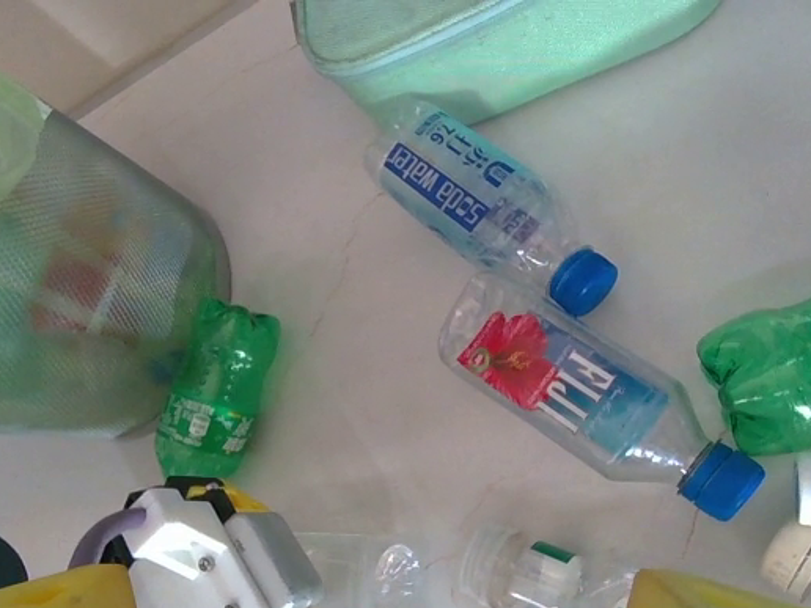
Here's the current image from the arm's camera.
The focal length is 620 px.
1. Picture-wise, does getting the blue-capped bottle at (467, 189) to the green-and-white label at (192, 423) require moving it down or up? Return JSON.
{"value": "down"}
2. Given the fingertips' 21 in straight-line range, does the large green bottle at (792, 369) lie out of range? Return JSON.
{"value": false}
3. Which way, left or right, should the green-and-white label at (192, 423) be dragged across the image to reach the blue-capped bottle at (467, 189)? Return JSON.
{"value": "right"}
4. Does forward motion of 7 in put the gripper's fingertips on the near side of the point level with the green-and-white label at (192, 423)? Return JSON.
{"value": true}
